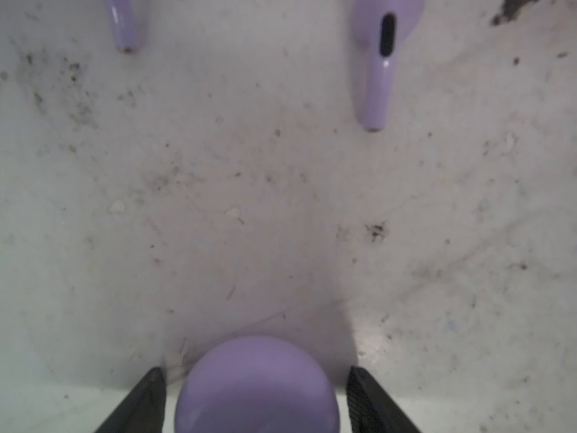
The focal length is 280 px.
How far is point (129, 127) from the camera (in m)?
0.079
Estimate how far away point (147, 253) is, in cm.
8.7
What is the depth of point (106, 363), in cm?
9.6
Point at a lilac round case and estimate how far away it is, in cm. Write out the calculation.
Position in the image: (256, 420)
Endpoints: (176, 407), (338, 407)
Size in the image = 338 - 176 = 162 px
True size: about 4.6 cm
Distance = focal length * true size / size in the image = 280 * 4.6 / 162 = 8.0 cm
